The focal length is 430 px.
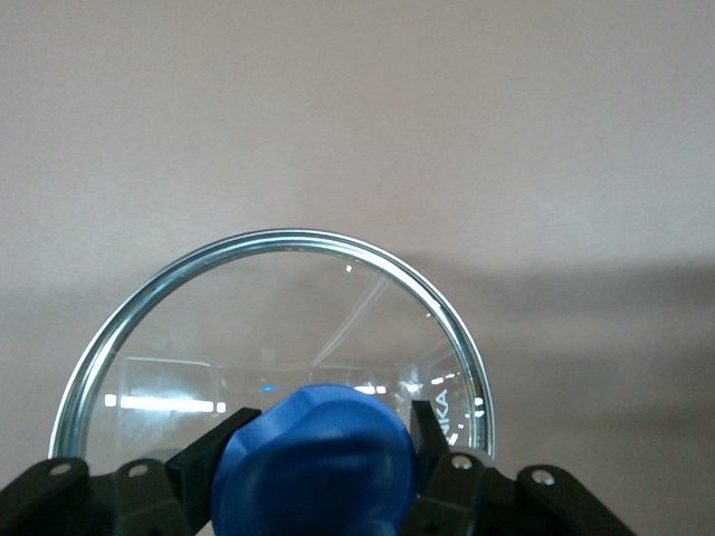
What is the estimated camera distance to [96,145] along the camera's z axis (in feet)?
0.961

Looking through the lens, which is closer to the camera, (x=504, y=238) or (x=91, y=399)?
(x=91, y=399)

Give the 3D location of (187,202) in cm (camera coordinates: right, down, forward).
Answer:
(-11.9, -4.8, 29.5)

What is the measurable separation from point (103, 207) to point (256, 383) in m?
0.160

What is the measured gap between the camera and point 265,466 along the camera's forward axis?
12.0 centimetres

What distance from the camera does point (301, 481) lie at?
0.121 meters

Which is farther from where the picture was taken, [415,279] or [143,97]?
[143,97]

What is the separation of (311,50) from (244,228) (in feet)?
0.427

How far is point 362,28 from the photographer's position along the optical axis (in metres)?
0.296

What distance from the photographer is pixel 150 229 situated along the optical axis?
295 millimetres

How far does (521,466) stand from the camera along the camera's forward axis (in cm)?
30.4

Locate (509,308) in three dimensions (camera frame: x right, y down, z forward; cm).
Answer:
(10.4, 2.5, 30.2)

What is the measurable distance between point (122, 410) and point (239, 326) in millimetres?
84

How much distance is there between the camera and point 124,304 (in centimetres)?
16.9

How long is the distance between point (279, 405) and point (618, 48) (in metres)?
0.330

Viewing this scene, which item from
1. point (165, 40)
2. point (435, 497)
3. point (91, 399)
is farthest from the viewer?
point (165, 40)

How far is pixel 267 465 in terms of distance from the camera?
120 millimetres

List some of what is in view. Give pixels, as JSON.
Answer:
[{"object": "glass lid", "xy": [279, 325]}]
